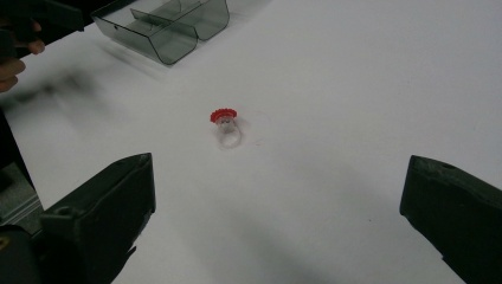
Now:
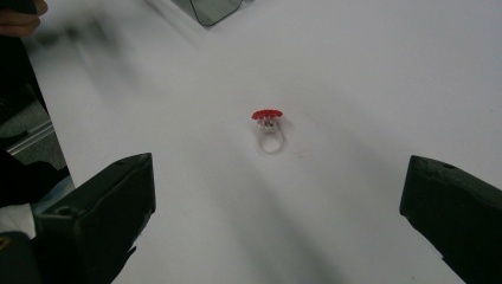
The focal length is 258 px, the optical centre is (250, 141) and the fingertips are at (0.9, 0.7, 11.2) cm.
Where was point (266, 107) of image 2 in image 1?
[221, 108]
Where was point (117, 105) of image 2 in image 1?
[91, 135]
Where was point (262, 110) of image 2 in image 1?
[217, 110]
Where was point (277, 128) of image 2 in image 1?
[234, 125]
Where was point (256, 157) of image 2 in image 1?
[217, 153]
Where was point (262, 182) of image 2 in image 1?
[225, 172]
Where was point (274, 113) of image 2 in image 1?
[228, 111]
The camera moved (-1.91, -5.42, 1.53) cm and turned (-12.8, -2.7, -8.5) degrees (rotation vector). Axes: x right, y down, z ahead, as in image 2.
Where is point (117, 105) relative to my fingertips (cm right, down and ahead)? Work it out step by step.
Match in image 1: (91, 135)
Lens distortion: small
With the camera's turn undone = (91, 135) rotated by (12.8, 2.7, 8.5) degrees = (108, 54)
Shift in y = 54 - 105 = -51 px
Pixels from centre = 54 - 141 = -87 px
Depth = (focal length × move down - pixels from centre × move ahead) / shift = (258 × (-5.42) - (-87) × 1.53) / (-51) = (-1398.36 - (-133.11)) / (-51) = -1265.25 / (-51) = 24.8 cm
Right of the camera = (x - centre x) × depth / focal length = (117 - 250) × 24.8 / 258 = -12.8 cm
Down from the camera = (y - centre y) × depth / focal length = (105 - 141) × 24.8 / 258 = -3.5 cm
Offset = (right, down, depth) - fingertips = (-12.8, -3.5, 24.8) - (0.9, 0.7, 11.2) = (-13.7, -4.2, 13.6) cm
Between the fingers? no
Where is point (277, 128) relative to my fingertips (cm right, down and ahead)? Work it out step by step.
Match in image 1: (234, 125)
Lens distortion: small
With the camera's turn undone = (234, 125) rotated by (12.8, 2.7, 8.5) degrees = (253, 64)
Shift in y = 64 - 128 = -64 px
Pixels from centre = 64 - 141 = -77 px
Depth = (focal length × move down - pixels from centre × move ahead) / shift = (258 × (-5.42) - (-77) × 1.53) / (-64) = (-1398.36 - (-117.81)) / (-64) = -1280.55 / (-64) = 20.0 cm
Right of the camera = (x - centre x) × depth / focal length = (277 - 250) × 20.0 / 258 = 2.1 cm
Down from the camera = (y - centre y) × depth / focal length = (128 - 141) × 20.0 / 258 = -1.0 cm
Offset = (right, down, depth) - fingertips = (2.1, -1.0, 20.0) - (0.9, 0.7, 11.2) = (1.2, -1.7, 8.8) cm
Between the fingers? no
